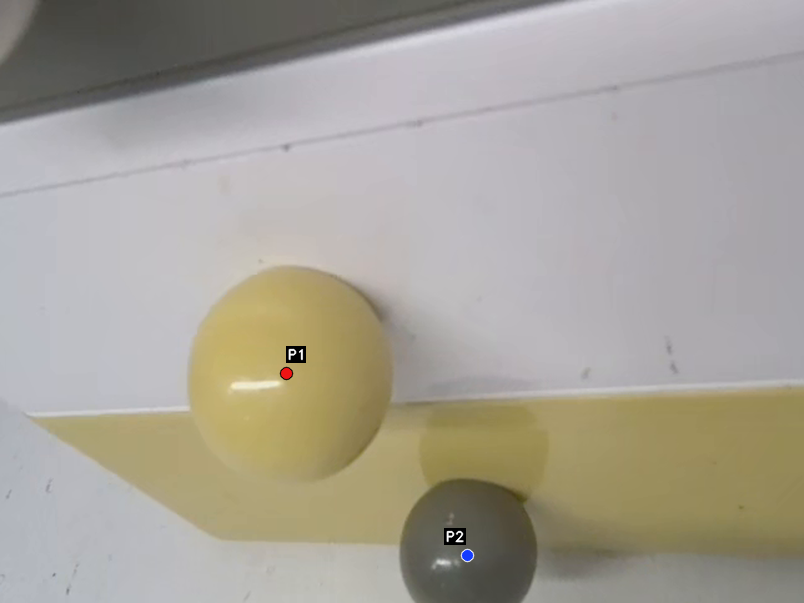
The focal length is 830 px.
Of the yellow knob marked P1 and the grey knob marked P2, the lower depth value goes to the yellow knob.
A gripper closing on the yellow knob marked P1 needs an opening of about 2.9 centimeters.
